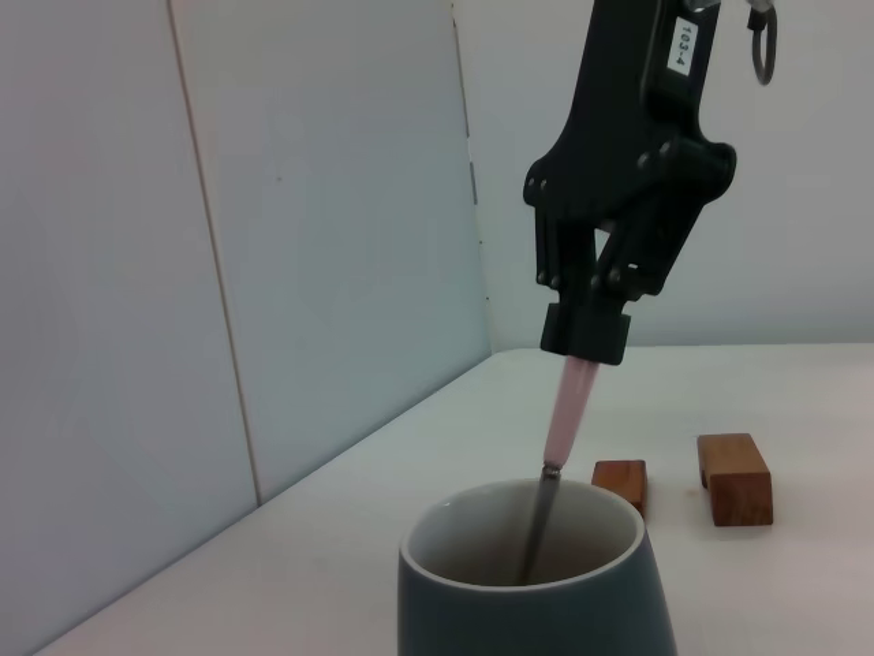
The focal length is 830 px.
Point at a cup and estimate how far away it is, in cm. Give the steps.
Position in the image: (593, 600)
Opposite edges: (399, 567), (656, 567)
Apparent size = 656 - 399 = 257 px
Real size ≈ 7.6 cm
Depth = focal length × real size / apparent size = 830 × 7.6 / 257 = 24.5 cm
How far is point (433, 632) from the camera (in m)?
0.237
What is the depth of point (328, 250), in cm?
63.0
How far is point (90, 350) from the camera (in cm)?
44.3
